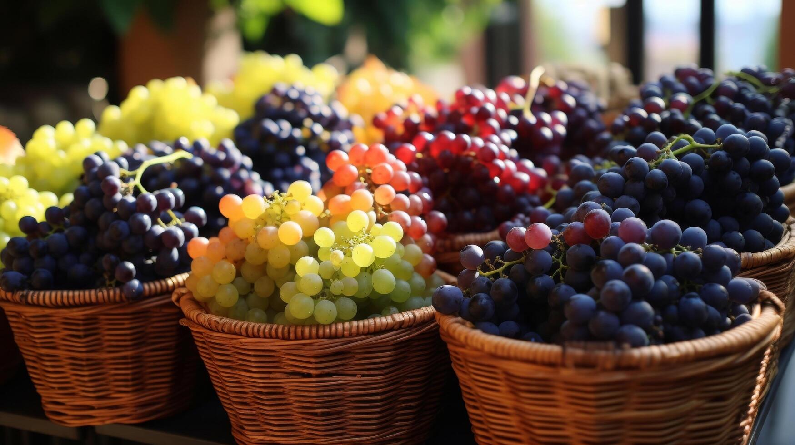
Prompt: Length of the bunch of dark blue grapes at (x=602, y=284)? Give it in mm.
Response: 227 millimetres.

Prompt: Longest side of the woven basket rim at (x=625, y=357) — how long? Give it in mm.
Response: 223 millimetres.

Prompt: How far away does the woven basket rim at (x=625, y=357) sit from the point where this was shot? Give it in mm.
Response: 655 millimetres.

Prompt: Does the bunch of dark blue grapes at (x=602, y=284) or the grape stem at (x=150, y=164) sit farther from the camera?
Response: The grape stem.

